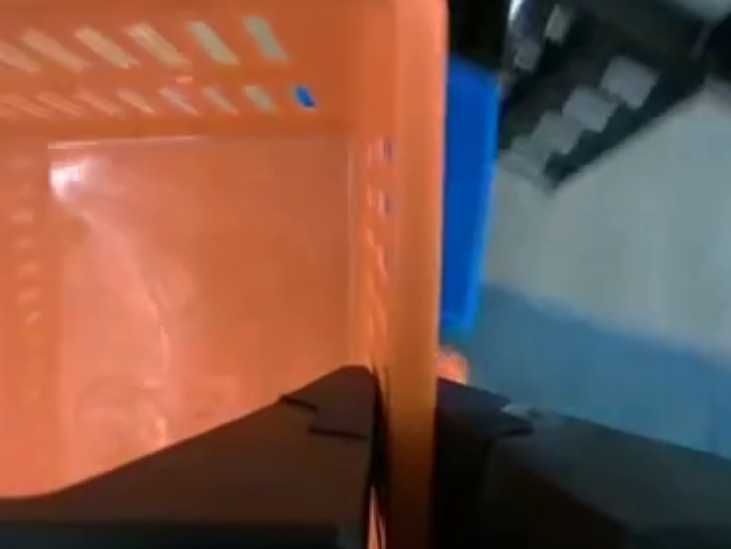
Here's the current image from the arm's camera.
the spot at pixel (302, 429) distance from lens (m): 0.065
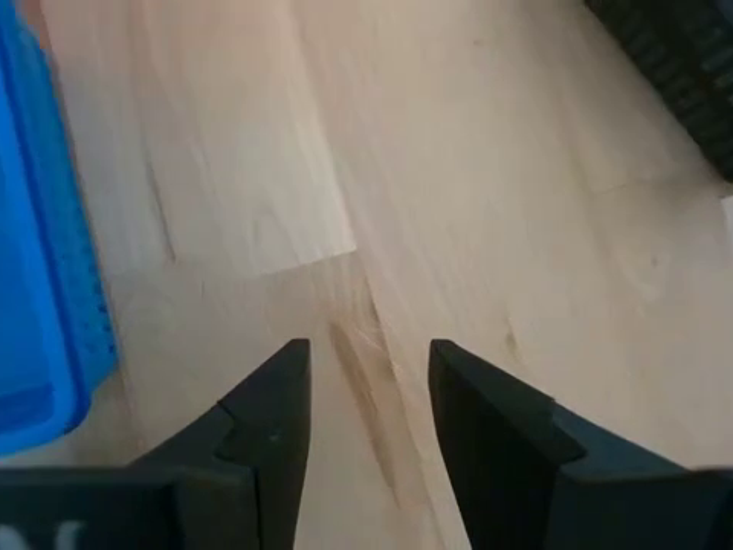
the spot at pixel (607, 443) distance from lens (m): 0.065
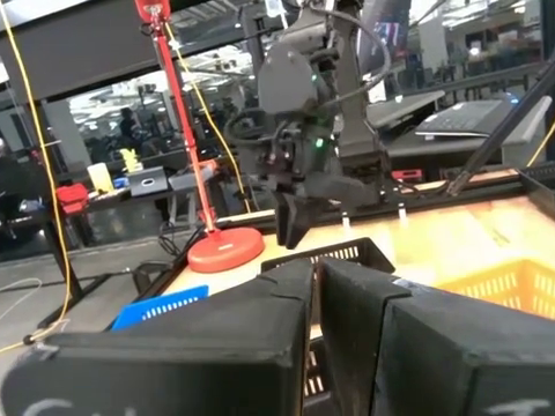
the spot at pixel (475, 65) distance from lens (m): 2.741
